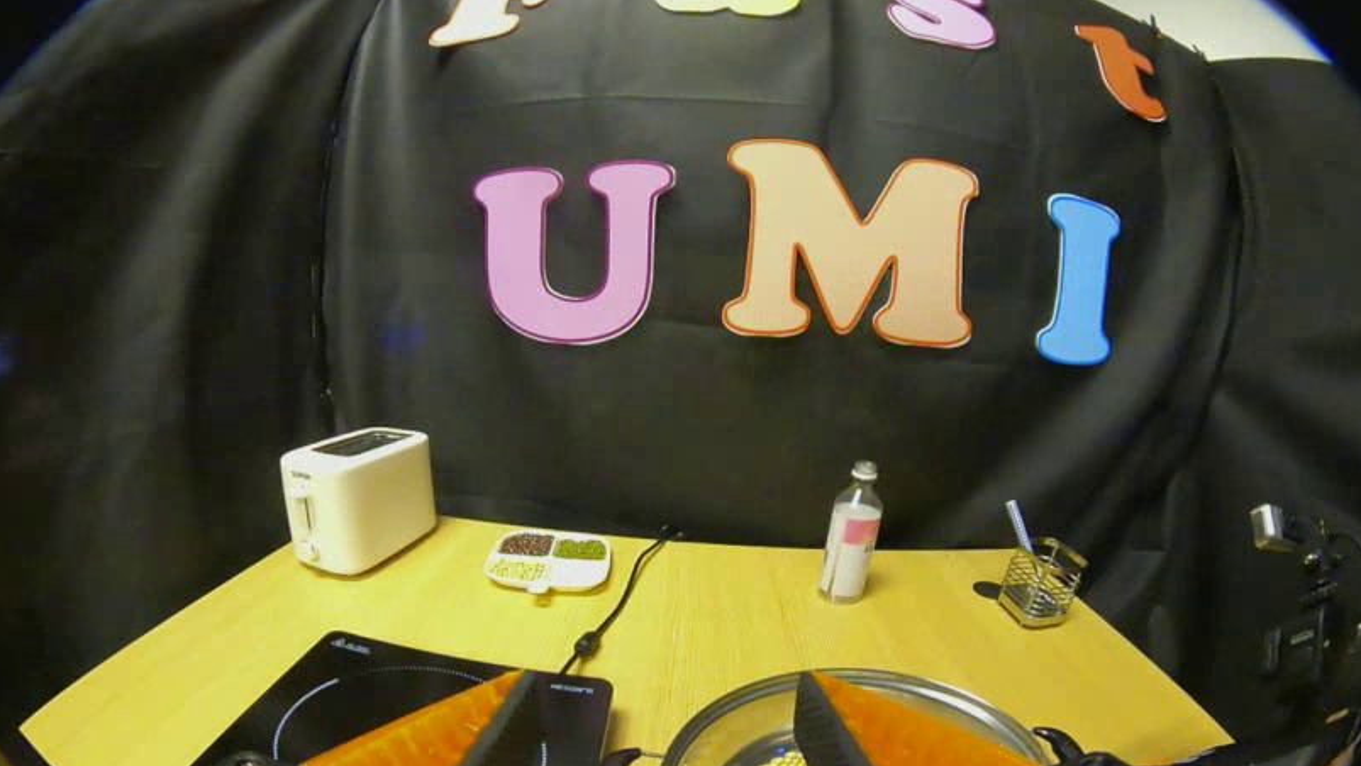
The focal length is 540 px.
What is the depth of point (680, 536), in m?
0.813
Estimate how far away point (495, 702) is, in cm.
12.2
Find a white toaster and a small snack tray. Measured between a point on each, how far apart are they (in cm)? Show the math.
White toaster: at (353, 477), depth: about 54.7 cm
Small snack tray: at (548, 561), depth: about 66.5 cm
Difference across the image: about 24.5 cm
Depth difference = 66.5 - 54.7 = 11.8 cm
Total distance = sqrt(difference across the image^2 + depth difference^2) = sqrt(24.5^2 + 11.8^2) = 27.2 cm
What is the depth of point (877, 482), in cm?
76.7
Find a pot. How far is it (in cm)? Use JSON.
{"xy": [736, 734], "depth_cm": 32.5}
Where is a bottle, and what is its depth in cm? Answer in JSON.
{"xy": [856, 510], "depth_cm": 61.1}
